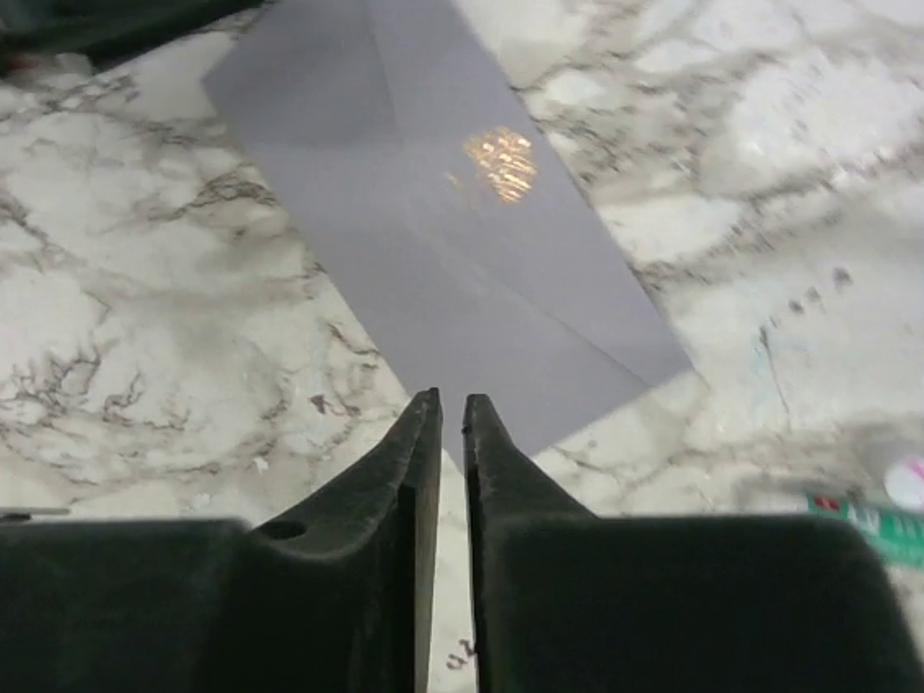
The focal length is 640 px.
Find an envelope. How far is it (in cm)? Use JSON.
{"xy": [421, 183], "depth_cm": 26.9}
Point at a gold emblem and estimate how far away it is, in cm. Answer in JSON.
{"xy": [501, 154], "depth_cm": 26.0}
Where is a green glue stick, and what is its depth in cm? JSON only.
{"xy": [911, 541], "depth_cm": 23.5}
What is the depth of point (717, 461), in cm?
26.4
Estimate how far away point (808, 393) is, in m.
0.25
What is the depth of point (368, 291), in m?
0.28
